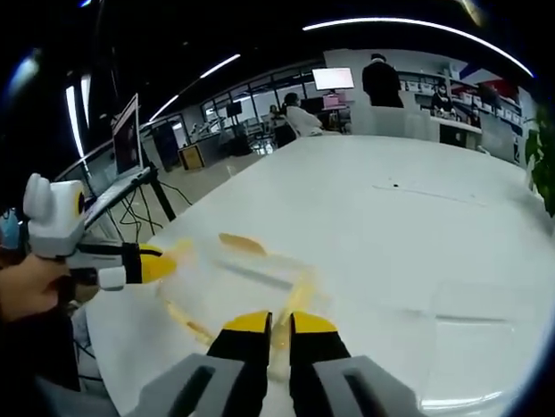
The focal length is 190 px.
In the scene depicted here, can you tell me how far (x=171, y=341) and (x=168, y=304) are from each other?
0.205ft

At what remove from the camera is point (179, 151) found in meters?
4.03

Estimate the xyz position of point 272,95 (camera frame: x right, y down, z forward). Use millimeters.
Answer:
(-122, -2810, 4058)

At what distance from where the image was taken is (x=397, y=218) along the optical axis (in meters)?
0.26

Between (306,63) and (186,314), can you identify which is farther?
(306,63)

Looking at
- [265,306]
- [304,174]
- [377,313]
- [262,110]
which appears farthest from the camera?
[262,110]

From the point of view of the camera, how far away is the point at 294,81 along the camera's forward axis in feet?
12.21

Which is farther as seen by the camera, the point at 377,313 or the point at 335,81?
the point at 335,81

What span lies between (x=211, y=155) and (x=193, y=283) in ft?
13.88

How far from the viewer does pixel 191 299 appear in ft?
0.68

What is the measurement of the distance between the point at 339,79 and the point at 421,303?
2677 mm

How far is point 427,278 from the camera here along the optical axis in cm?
15.3

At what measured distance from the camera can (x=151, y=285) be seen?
242 millimetres

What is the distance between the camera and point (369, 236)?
0.789ft

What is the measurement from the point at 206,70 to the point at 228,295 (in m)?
4.61

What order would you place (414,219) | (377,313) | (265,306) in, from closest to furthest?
(377,313), (265,306), (414,219)

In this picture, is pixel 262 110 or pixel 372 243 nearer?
pixel 372 243

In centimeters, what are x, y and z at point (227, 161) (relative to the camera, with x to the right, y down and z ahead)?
(-106.2, -102.9, 385.5)

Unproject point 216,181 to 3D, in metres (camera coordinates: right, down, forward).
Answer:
(-0.927, -0.415, 2.728)

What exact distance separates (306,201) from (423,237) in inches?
8.92

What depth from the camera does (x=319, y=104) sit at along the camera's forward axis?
9.319 feet

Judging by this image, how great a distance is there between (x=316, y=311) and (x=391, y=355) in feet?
0.30

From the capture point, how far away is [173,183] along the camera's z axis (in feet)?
11.70
